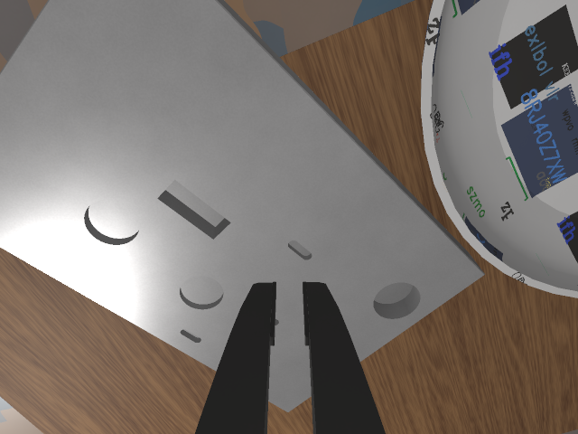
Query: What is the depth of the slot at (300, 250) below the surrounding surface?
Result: approximately 0.3 centimeters
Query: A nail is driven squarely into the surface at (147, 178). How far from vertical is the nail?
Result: approximately 0°
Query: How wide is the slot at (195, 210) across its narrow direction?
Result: approximately 1.2 centimeters
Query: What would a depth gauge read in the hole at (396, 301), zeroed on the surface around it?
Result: approximately 1.2 centimeters
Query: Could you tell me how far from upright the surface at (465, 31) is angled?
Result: approximately 68°
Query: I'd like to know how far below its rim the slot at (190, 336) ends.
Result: approximately 0.4 centimeters
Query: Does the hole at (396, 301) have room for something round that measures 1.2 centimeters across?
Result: yes
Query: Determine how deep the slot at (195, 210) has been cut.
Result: approximately 1.1 centimeters
